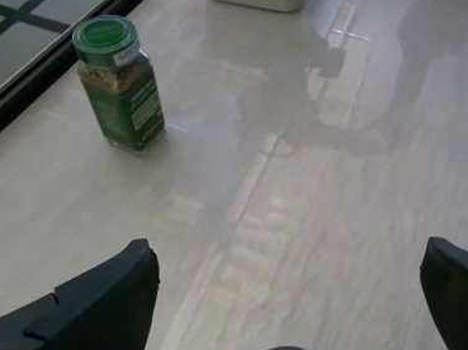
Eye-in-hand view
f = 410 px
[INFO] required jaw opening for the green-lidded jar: 5.5 cm
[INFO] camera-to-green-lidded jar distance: 29.6 cm
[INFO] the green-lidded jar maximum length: 11.1 cm
